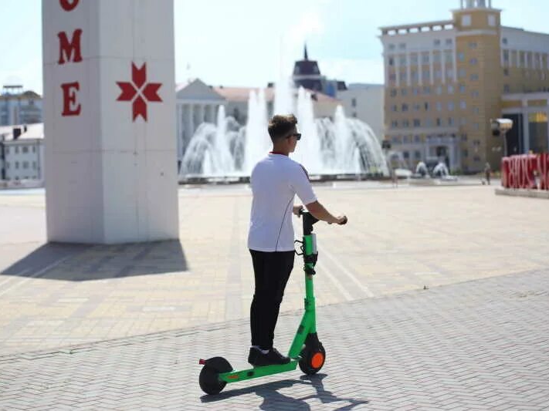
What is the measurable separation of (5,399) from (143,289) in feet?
18.0

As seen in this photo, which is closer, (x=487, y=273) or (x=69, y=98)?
(x=487, y=273)

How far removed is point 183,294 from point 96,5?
8406 mm

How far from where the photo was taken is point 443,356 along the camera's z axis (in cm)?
732

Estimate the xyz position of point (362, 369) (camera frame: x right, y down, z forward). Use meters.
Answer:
(0.62, 1.16, 6.96)

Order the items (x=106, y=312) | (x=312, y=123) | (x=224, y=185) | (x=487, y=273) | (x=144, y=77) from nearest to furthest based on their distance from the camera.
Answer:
(x=106, y=312), (x=487, y=273), (x=144, y=77), (x=224, y=185), (x=312, y=123)

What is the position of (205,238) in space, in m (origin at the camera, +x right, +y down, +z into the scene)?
(-1.35, 0.65, 19.45)

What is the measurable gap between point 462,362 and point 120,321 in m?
3.77

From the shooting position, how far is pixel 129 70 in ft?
60.7

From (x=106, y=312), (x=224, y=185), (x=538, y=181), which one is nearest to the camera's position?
(x=106, y=312)

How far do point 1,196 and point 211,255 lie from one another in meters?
37.7

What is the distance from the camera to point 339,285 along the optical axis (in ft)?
39.3

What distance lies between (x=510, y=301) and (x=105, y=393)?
5.10 m

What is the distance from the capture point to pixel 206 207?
33.7 m

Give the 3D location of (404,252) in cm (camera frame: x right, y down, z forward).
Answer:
(207, 75, 1582)

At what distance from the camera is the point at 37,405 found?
619cm

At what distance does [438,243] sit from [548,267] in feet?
13.7

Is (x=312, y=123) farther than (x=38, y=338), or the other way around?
(x=312, y=123)

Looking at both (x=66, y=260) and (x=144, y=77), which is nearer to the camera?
(x=66, y=260)

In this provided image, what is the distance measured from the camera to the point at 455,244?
16.9 m

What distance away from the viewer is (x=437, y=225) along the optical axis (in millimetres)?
21836

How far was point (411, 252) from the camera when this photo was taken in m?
15.8

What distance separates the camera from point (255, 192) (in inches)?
260
